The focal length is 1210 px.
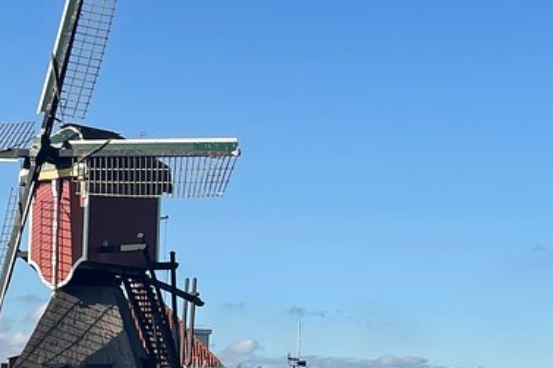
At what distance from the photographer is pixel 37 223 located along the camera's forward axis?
37.5 metres

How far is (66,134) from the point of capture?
36817mm

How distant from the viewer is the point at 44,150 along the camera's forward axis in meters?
36.1

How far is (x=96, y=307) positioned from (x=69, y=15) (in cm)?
894

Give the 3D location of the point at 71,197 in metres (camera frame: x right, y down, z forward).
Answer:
(-6.22, 0.40, 36.51)

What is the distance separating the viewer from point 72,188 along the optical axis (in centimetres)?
3646

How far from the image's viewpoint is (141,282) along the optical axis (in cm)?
3743

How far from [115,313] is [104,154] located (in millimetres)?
4855

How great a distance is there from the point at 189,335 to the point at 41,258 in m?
5.58

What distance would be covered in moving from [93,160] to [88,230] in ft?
6.93

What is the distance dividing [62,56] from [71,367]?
31.3 ft

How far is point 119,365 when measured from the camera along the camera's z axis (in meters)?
36.6

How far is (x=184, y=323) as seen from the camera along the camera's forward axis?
39.2 metres

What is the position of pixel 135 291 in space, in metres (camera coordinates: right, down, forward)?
(-4.40, 3.34, 37.63)

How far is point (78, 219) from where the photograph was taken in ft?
119

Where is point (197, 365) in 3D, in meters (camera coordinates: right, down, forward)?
(-2.66, 6.12, 40.54)

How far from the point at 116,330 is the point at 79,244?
2.89m

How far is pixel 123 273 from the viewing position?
1453 inches
